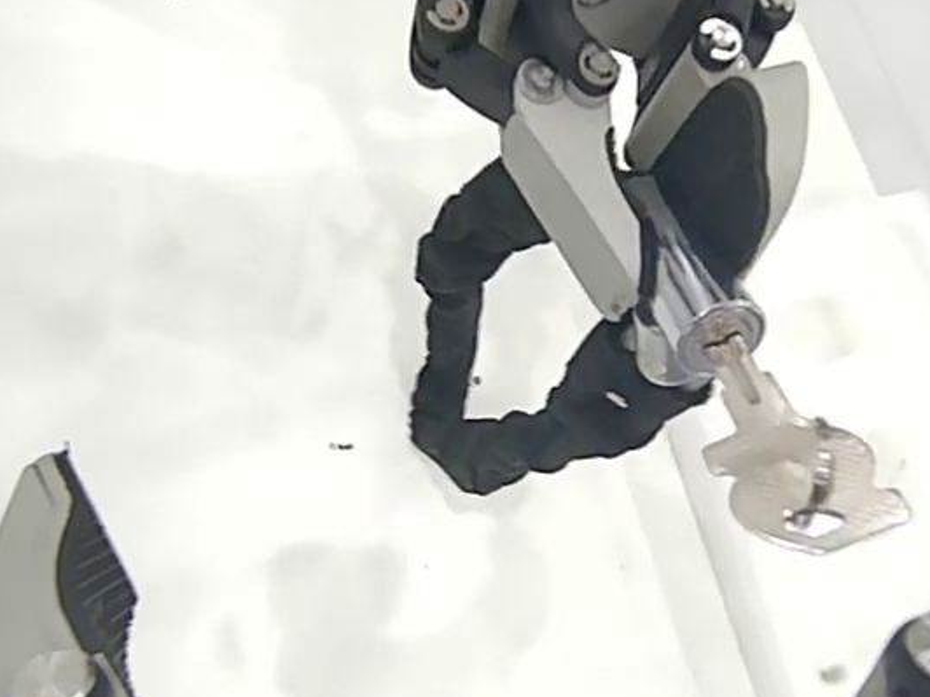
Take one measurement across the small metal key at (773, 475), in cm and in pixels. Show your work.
Real span ≈ 2.2 cm
Endpoints: (738, 519), (819, 421)
Span in pixels = sqrt((819 - 738)^2 + (519 - 421)^2) = 127 px
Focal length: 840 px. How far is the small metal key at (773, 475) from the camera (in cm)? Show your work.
Depth = focal length * real span / span in pixels = 840 * 2.2 / 127 = 14.6 cm
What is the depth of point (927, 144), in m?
1.392
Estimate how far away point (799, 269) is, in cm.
49.7
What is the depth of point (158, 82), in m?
0.468
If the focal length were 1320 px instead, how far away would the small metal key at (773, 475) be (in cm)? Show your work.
Depth = focal length * real span / span in pixels = 1320 * 2.2 / 127 = 22.9 cm
